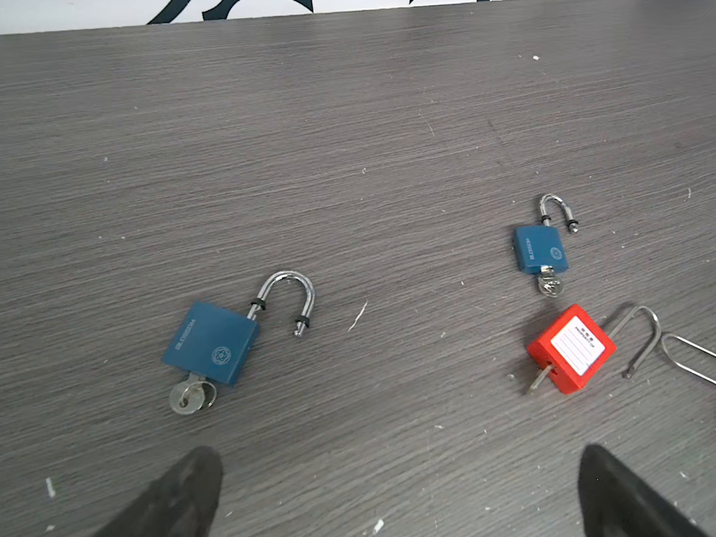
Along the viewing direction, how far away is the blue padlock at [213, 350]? About 24.1 centimeters.
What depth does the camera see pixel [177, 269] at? About 28.1 centimeters.
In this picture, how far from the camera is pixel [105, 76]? About 36.2 centimeters.
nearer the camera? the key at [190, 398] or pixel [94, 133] The key at [190, 398].
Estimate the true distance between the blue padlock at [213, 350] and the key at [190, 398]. About 2.8 centimeters.
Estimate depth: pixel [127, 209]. About 30.2 centimeters.
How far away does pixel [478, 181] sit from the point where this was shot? About 32.8 centimeters.
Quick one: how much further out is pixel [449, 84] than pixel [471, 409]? About 14.0 centimeters.
